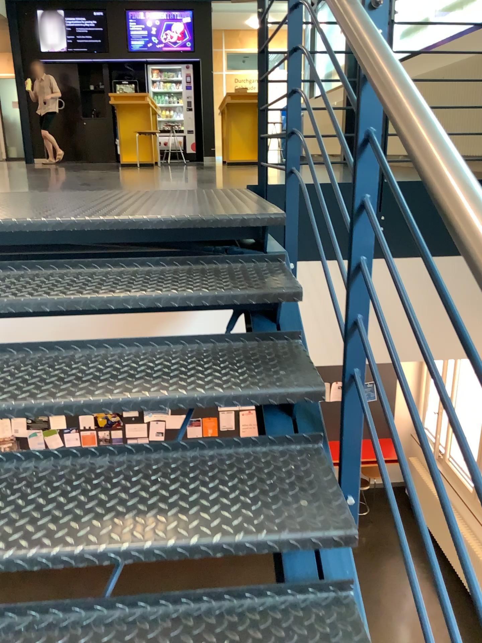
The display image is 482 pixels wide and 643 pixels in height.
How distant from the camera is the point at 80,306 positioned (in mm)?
1506

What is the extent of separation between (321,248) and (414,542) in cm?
86

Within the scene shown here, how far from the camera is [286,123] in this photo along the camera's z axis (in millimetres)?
1924

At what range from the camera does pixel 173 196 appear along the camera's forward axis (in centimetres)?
232

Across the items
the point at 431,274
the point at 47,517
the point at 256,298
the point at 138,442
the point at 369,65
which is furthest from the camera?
the point at 256,298

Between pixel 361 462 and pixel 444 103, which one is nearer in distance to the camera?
pixel 361 462

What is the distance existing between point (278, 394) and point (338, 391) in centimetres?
16

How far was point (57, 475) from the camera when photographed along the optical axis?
1226mm

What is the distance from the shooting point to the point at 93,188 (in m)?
2.72

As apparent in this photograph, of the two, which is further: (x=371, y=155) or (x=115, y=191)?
(x=115, y=191)

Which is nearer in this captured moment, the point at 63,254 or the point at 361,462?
the point at 361,462

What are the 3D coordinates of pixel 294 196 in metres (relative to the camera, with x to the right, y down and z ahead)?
(0.18, -0.40, 1.81)

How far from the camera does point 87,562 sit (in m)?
1.02

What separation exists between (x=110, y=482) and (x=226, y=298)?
0.59 meters

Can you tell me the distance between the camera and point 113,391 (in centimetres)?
128

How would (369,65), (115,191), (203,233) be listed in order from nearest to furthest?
(369,65)
(203,233)
(115,191)

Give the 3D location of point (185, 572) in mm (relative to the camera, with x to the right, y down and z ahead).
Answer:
(-112, 531, 1101)

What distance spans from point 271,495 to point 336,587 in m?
0.22

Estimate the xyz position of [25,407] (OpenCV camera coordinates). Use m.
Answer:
(-0.50, 0.22, 1.25)

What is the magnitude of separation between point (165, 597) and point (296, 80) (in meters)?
1.64

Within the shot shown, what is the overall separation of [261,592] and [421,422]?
511 millimetres

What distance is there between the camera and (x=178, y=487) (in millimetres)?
1189

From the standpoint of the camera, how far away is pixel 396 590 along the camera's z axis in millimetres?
1007
